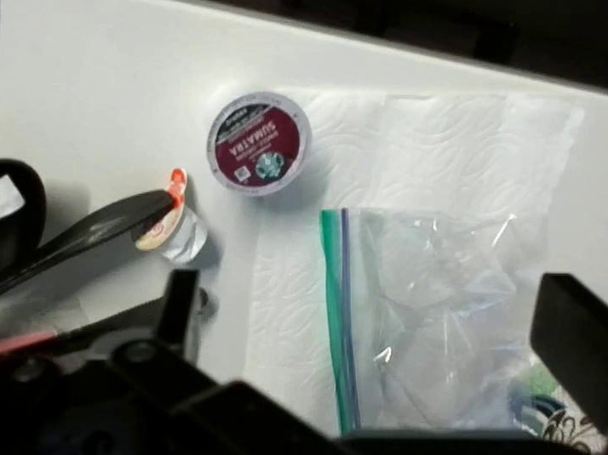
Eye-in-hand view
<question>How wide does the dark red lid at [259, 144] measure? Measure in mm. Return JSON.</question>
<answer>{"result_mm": 48}</answer>
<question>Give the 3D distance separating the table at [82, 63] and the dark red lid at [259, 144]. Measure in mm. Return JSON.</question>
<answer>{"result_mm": 92}</answer>
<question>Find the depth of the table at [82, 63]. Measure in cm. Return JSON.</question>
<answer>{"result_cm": 29.4}</answer>
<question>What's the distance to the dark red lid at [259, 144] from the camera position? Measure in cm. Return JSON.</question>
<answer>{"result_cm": 29.4}</answer>
